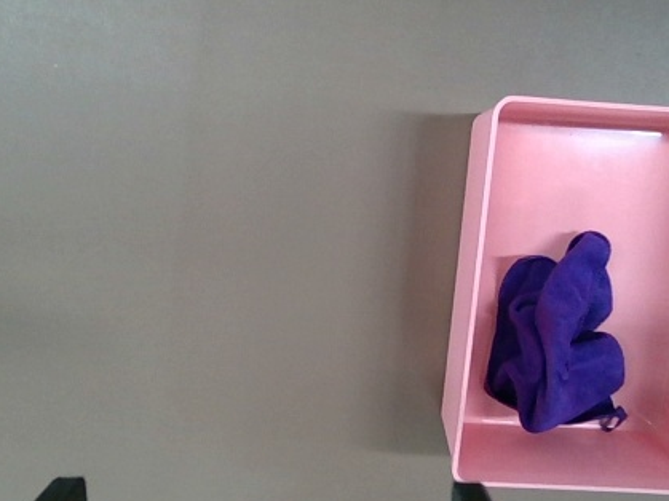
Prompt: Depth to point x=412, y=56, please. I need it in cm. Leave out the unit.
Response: 55.4

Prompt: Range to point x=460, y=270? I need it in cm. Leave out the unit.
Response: 57.2

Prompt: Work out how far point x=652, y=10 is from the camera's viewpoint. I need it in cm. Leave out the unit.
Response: 55.3

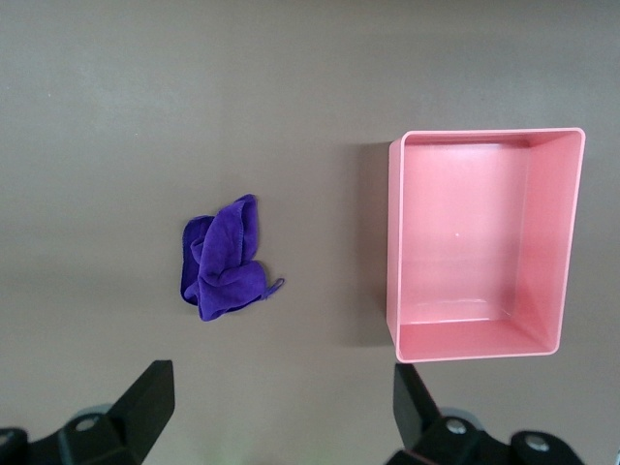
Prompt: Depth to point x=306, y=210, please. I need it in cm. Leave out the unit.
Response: 58.6

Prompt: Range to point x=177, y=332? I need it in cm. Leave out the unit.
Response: 61.8

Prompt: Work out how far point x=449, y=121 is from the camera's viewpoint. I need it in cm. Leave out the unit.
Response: 56.6

